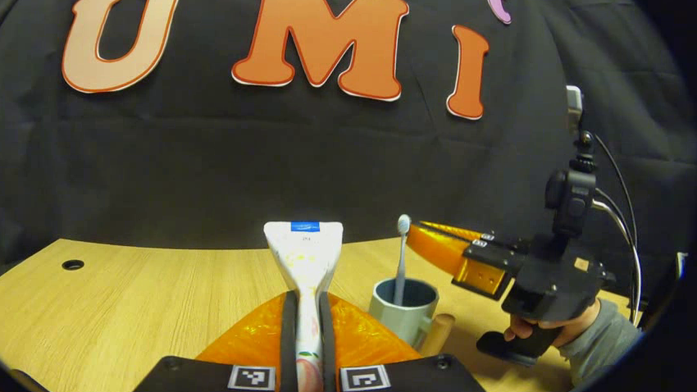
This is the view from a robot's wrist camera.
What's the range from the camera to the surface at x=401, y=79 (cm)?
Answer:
The depth is 55.4cm.
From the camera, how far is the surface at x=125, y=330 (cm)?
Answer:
22.2cm from the camera.
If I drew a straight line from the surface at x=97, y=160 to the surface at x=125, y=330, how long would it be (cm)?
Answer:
The distance is about 38.3cm.
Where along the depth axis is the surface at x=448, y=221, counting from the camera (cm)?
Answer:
About 78.4cm.
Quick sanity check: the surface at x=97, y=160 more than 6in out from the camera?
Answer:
yes
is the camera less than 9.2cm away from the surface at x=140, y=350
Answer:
no
